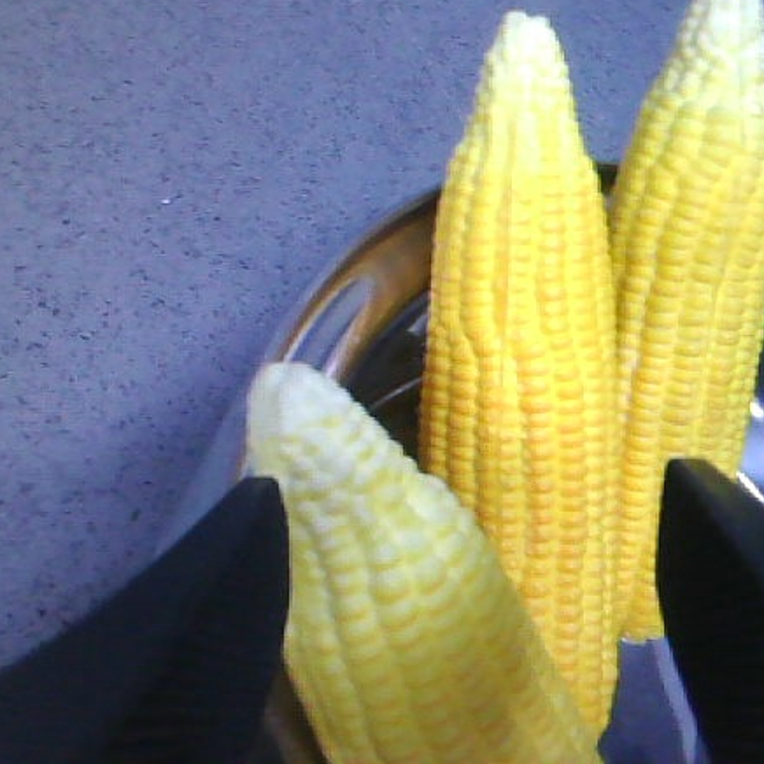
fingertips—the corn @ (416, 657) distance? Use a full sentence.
The gap from the gripper tips to the corn @ (416, 657) is around 4.2 centimeters.
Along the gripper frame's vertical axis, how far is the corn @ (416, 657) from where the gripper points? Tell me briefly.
Shift 3.8 centimeters down.
